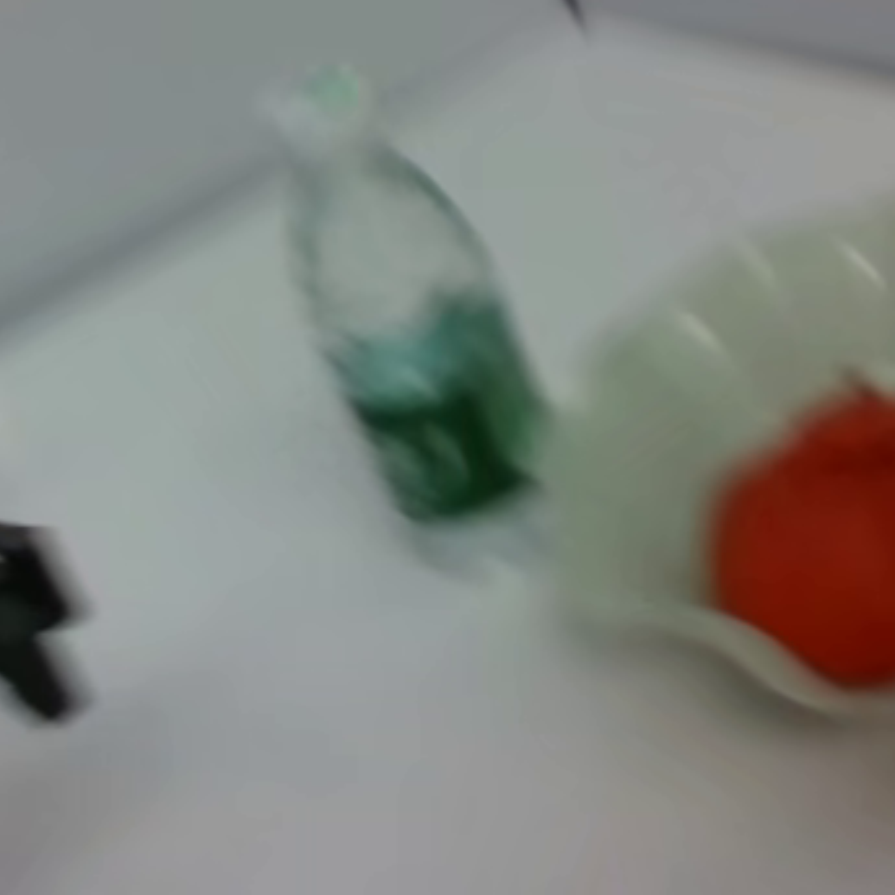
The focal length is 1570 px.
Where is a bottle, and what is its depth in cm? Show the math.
Location: (411, 317)
Endpoints: (314, 326), (488, 261)
Span in the image = √((488 − 314)² + (326 − 261)²) = 186 px
True span ≈ 6.0 cm
Distance = focal length × true span / span in the image = 1570 × 6.0 / 186 = 50.6 cm
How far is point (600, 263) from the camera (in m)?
0.65
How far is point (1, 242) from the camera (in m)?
0.86
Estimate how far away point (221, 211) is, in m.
0.85
